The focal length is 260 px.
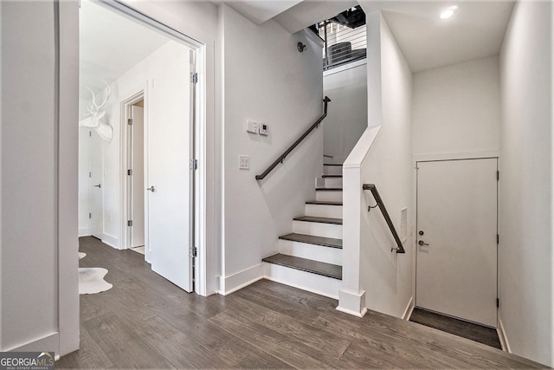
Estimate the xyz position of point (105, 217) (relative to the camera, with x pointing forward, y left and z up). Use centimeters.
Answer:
(434, 285, -53)

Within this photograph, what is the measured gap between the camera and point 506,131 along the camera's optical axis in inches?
109

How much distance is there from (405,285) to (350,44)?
399 centimetres

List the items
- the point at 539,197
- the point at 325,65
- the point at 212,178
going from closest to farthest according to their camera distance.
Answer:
the point at 539,197
the point at 212,178
the point at 325,65

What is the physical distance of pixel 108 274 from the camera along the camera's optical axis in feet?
9.35

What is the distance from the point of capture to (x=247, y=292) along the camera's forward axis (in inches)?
92.0

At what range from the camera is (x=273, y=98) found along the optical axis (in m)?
2.87

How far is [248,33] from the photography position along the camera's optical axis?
255cm

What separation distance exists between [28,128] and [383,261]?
283cm

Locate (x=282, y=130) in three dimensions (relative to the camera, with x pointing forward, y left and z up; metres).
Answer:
(2.98, -0.06, 0.62)

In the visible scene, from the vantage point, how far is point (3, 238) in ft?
4.16

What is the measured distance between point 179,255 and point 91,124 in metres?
3.05

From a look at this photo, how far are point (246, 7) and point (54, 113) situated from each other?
177 cm

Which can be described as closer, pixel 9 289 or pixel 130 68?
pixel 9 289

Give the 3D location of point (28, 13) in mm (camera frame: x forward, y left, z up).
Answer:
(1327, 1261, 869)

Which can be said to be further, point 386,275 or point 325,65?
point 325,65

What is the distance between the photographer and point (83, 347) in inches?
60.9

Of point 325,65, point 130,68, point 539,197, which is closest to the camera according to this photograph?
point 539,197

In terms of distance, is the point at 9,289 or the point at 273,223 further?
the point at 273,223

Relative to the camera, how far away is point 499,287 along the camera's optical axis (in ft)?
10.8

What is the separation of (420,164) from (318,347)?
3238 mm

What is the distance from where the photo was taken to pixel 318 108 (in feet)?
12.2

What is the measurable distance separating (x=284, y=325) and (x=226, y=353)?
1.46 feet
